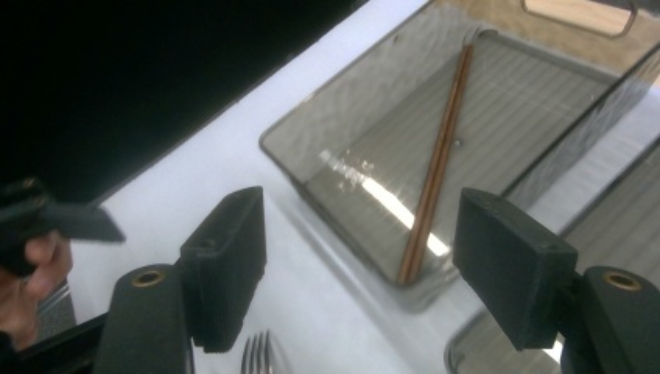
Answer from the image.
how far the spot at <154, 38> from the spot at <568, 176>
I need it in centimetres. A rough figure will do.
46 cm
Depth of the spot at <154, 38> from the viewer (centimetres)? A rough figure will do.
42 cm
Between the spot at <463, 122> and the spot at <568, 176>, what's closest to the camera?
the spot at <568, 176>
